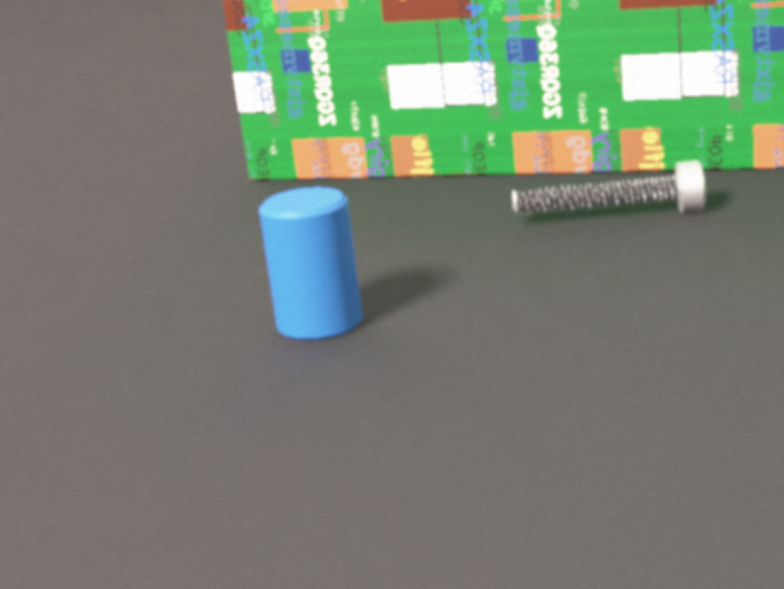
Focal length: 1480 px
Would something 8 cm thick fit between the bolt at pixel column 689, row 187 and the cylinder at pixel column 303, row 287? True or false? False.
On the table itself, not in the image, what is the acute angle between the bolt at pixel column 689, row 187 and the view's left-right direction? ~2 deg.
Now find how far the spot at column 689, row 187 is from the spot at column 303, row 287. ~10 cm.
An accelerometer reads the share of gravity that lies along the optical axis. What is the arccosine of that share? ~69 deg.
